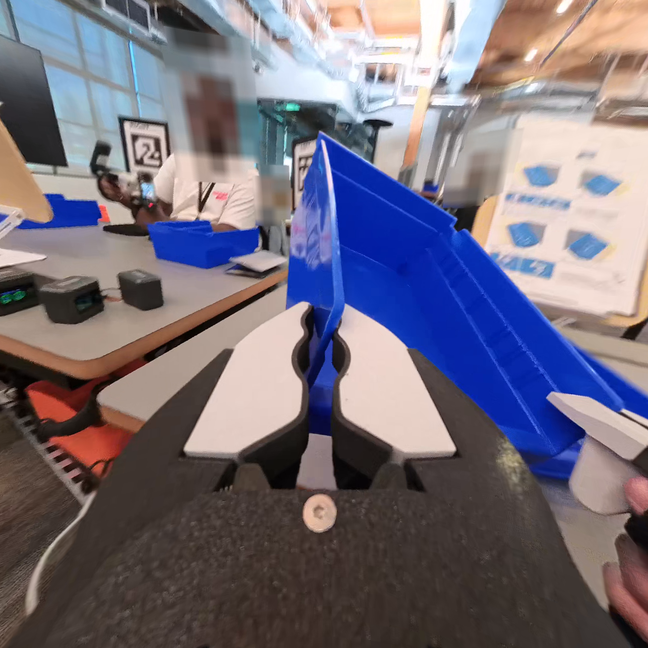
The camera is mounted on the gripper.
Operator: Distance of the empty blue plastic bin at column 402, row 280 from the lens?
A: 55 cm B: 38 cm C: 79 cm
Robot: B: 38 cm
Operator: Distance of the surface at column 433, row 97 from the lens?
A: 927 cm B: 451 cm
Robot: B: 451 cm
Operator: Distance of the surface at column 610, row 501 from the lens?
A: 12 cm B: 16 cm
Robot: B: 16 cm
